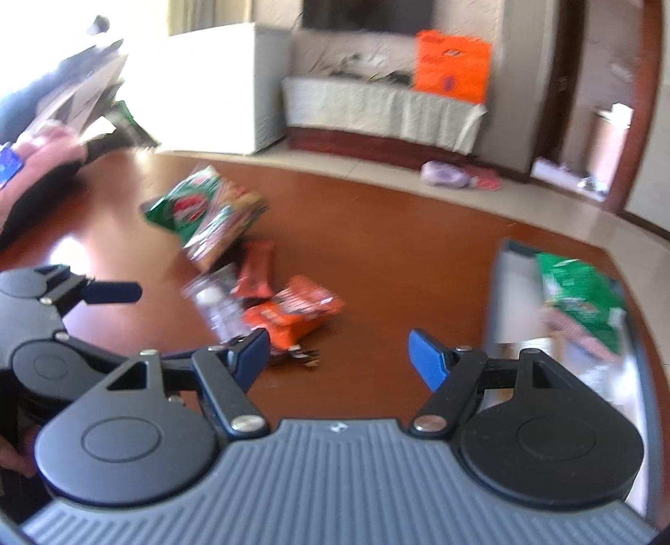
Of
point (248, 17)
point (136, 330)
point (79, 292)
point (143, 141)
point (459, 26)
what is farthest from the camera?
point (248, 17)

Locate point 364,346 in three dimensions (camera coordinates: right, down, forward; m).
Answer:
(0.019, 0.072, 0.242)

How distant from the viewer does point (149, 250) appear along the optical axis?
32.5cm

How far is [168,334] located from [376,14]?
2194mm

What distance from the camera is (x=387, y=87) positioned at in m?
1.578

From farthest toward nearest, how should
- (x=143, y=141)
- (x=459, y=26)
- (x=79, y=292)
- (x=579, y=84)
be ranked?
1. (x=579, y=84)
2. (x=459, y=26)
3. (x=143, y=141)
4. (x=79, y=292)

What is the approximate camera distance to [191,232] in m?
0.292

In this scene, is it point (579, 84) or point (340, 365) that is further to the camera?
point (579, 84)

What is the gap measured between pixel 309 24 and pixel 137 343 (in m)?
2.295

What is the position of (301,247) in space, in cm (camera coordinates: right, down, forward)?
(-4.4, -1.0, 34.6)

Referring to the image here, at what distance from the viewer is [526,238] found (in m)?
0.400

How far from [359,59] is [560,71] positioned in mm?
2351

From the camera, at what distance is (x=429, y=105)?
1.553 meters

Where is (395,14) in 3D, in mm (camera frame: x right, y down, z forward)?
(361, -1596, 1564)

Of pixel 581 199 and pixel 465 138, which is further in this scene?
pixel 581 199

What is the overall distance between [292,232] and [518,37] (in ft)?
6.998

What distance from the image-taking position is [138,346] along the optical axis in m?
0.217

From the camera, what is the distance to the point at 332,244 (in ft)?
1.160

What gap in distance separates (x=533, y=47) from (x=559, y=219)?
1.167m

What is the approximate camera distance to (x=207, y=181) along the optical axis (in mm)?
299

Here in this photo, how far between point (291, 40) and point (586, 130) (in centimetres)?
317.9

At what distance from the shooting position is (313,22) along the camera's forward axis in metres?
1.722

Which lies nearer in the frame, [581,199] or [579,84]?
[581,199]
